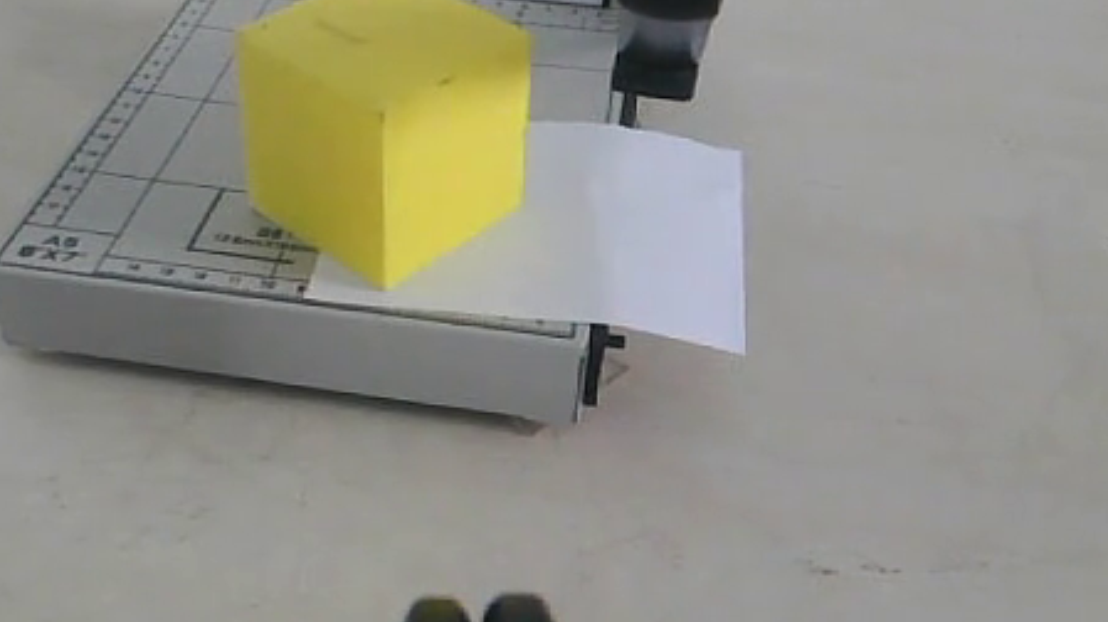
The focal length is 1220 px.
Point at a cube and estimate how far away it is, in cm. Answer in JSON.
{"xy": [383, 90], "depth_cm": 32.2}
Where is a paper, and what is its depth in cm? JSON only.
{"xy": [625, 230], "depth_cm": 38.0}
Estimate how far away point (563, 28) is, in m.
0.475
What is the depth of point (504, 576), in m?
0.327
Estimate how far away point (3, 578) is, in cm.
32.2
